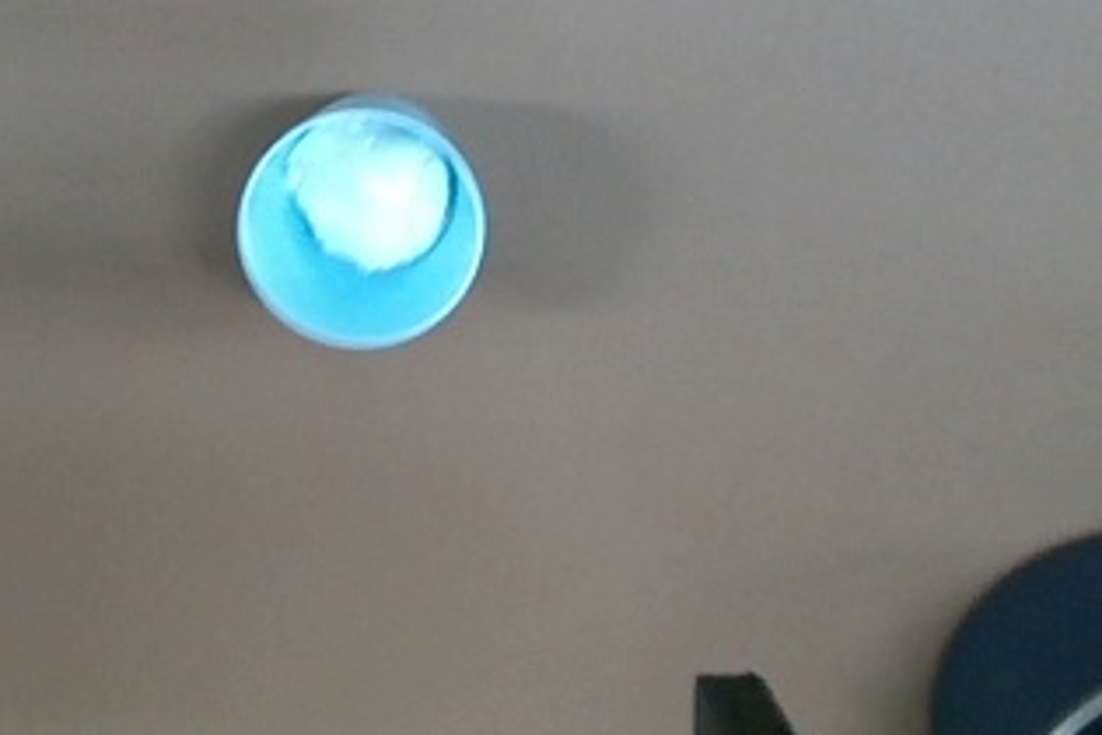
* **the blue cup at column 348, row 299 grip opening:** 3 in
* **depth reading for the blue cup at column 348, row 299:** 19 in
